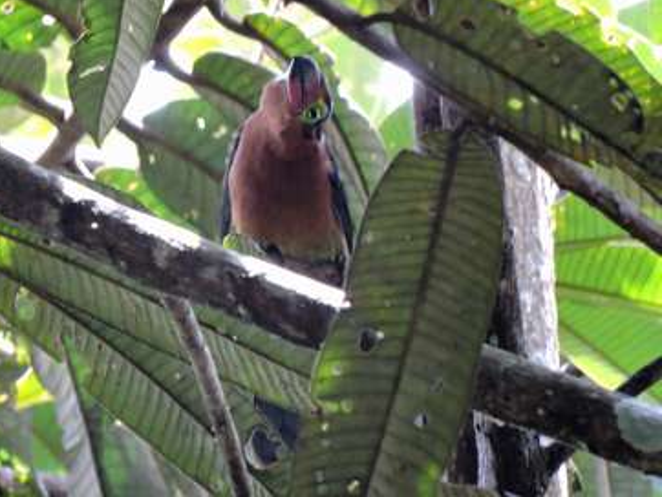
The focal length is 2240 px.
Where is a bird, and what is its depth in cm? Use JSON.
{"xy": [286, 207], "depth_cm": 160.4}
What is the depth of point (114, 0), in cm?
101.6
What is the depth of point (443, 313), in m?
0.895
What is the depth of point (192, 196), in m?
1.366
